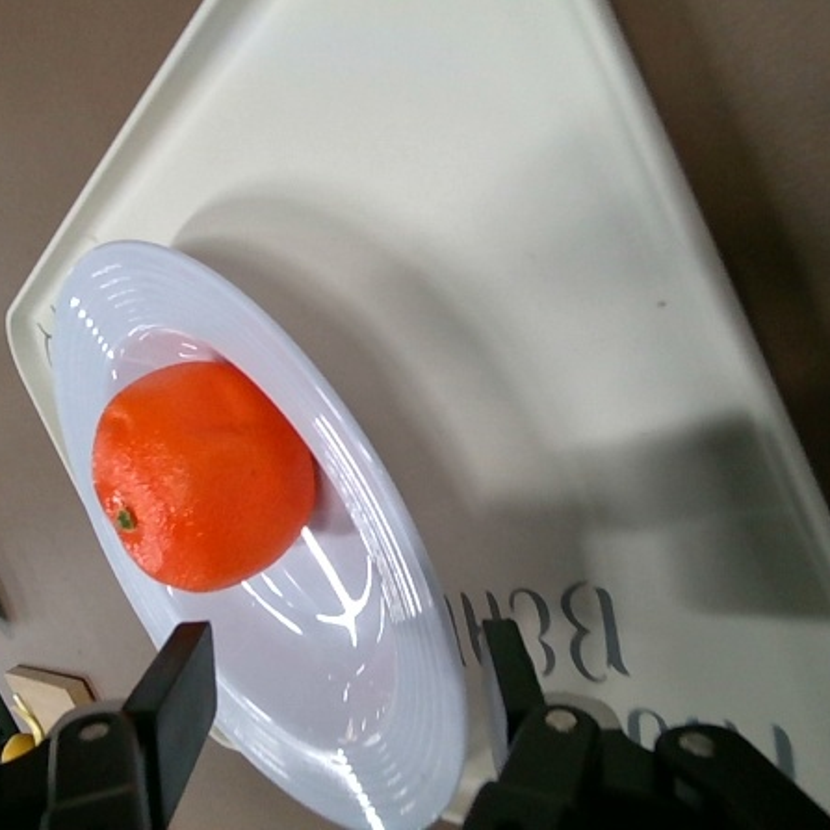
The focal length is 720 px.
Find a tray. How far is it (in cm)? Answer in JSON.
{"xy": [403, 138], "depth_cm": 17.3}
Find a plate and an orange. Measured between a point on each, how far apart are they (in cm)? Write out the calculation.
Plate: pixel (338, 661), depth ~ 26.0 cm
Orange: pixel (201, 468), depth ~ 20.4 cm
Gap across the image ~ 8.4 cm
Depth gap = 26.0 - 20.4 = 5.6 cm
Distance = sqrt(gap across the image**2 + depth gap**2) = sqrt(8.4**2 + 5.6**2) = 10.1 cm
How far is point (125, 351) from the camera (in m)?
0.246
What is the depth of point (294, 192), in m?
0.207
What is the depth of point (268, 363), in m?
0.183
